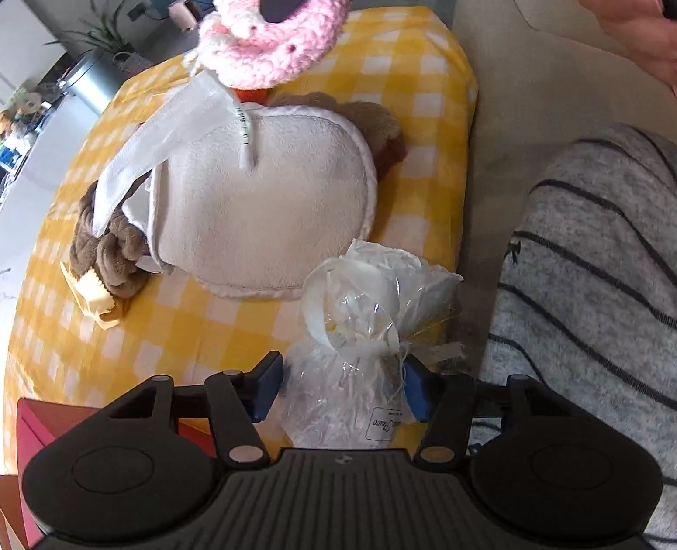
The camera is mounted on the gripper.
- depth order the yellow checked cloth at (188, 339) vs pixel (125, 469) - farther: yellow checked cloth at (188, 339)
- additional distance pixel (146, 316) beyond the white gauze strip at (166, 135) (cm): 2.9
- depth at the brown plush toy at (109, 252) (cm): 18.6
